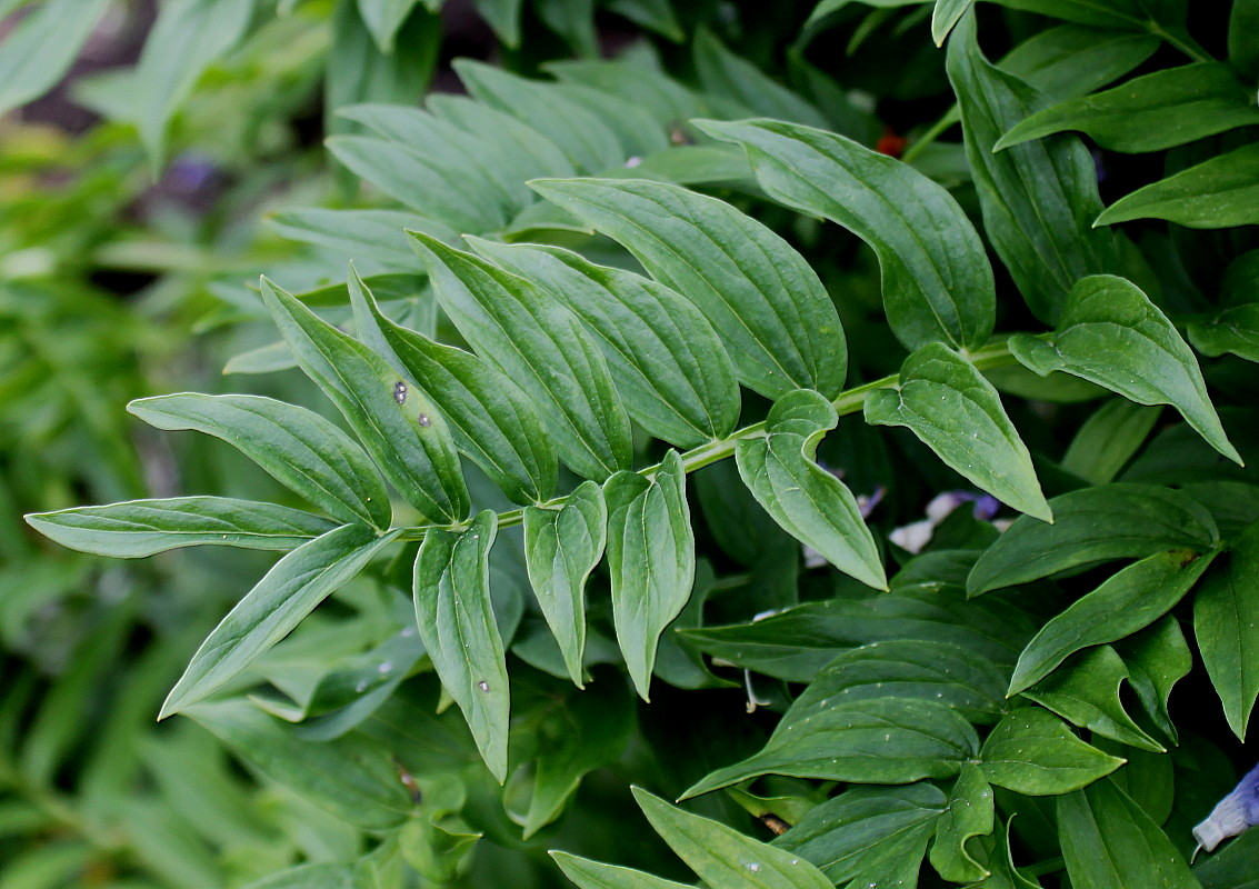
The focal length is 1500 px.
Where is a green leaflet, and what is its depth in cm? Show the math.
Position in the image: (722, 277)
Edge pixels: (549, 179), (843, 370)
Apparent size = sqrt((843 - 549)^2 + (370 - 179)^2) = 351 px
Physical size: about 4.1 cm
Depth = focal length * physical size / apparent size = 1500 * 4.1 / 351 = 17.5 cm
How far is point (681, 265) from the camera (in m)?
0.17
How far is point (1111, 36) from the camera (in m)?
0.20
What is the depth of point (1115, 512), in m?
0.17
